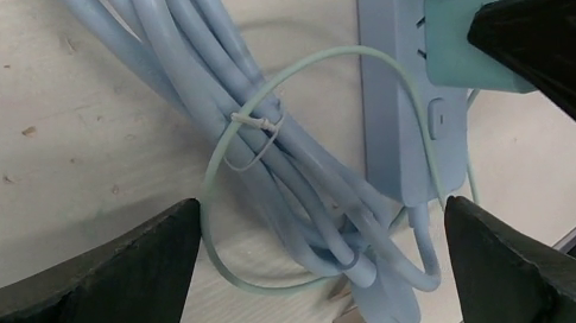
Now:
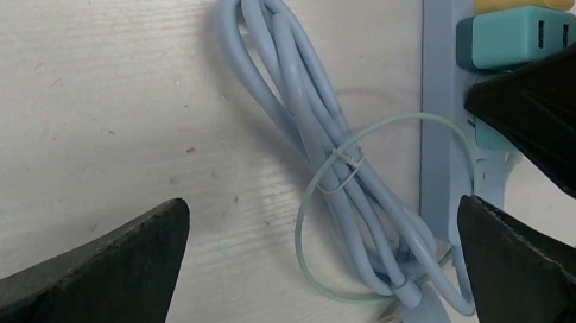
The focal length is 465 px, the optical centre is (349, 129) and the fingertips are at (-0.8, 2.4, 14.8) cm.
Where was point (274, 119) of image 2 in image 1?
[140, 75]
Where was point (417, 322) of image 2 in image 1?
[373, 304]
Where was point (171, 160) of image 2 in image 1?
[0, 149]
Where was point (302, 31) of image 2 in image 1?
out of view
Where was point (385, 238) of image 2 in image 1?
[323, 211]
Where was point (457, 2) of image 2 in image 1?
out of view
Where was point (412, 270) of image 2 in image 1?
[361, 241]
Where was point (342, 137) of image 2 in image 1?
[250, 88]
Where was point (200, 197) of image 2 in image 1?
[60, 194]
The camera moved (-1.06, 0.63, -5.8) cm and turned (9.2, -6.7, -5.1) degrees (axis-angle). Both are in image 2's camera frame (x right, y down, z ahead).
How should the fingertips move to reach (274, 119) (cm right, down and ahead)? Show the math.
Same point in image 1: (140, 75)
Lens distortion: small
Corrected for the turn = (140, 75) rotated by (-9.2, 6.7, 5.1) degrees = (206, 136)
Disparity in x = 206 - 274 = -68 px
Pixels from centre = 206 - 349 = -143 px
Depth = (focal length * move right - pixels from centre * move ahead) / disparity = (465 * (-1.06) - (-143) * (-5.8)) / (-68) = (-492.9 - 829.4) / (-68) = -1322.3 / (-68) = 19.4 cm
Right of the camera = (x - centre x) * depth / focal length = (274 - 349) * 19.4 / 465 = -3.1 cm
Down from the camera = (y - centre y) * depth / focal length = (119 - 129) * 19.4 / 465 = -0.4 cm
From the fingertips = (right, down, depth) - fingertips = (-3.1, -0.4, 19.4) - (-0.8, 2.4, 14.8) = (-2.3, -2.8, 4.6) cm
Between the fingers? no
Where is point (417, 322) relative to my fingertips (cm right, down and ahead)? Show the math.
Same point in image 1: (373, 304)
Lens distortion: small
Corrected for the turn = (373, 304) rotated by (-9.2, 6.7, 5.1) degrees = (412, 402)
Disparity in y = 402 - 322 = 80 px
Pixels from centre = 402 - 129 = 273 px
Depth = (focal length * move down - pixels from centre * move ahead) / disparity = (465 * 0.63 - 273 * (-5.8)) / 80 = (292.95 - (-1583.4)) / 80 = 1876.35 / 80 = 23.5 cm
Right of the camera = (x - centre x) * depth / focal length = (417 - 349) * 23.5 / 465 = 3.4 cm
Down from the camera = (y - centre y) * depth / focal length = (322 - 129) * 23.5 / 465 = 9.8 cm
From the fingertips = (right, down, depth) - fingertips = (3.4, 9.8, 23.5) - (-0.8, 2.4, 14.8) = (4.2, 7.4, 8.7) cm
Between the fingers? no
